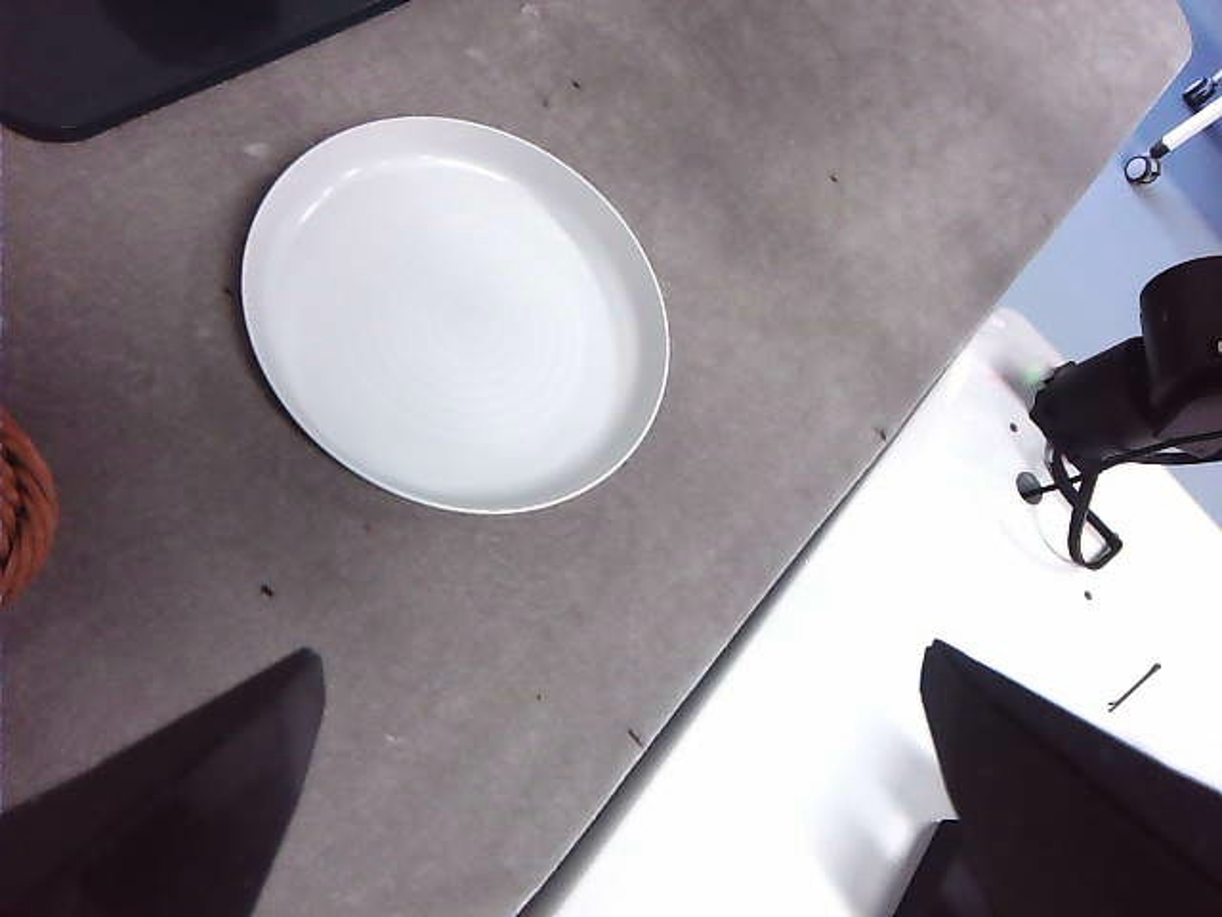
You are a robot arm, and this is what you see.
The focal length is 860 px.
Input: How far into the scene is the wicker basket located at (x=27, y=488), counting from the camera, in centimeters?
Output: around 25.2 cm
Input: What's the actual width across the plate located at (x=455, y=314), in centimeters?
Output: around 18.8 cm
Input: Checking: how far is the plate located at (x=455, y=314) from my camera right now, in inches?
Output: around 15.4 in
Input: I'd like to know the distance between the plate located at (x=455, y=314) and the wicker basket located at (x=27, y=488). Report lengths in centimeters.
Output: around 18.4 cm
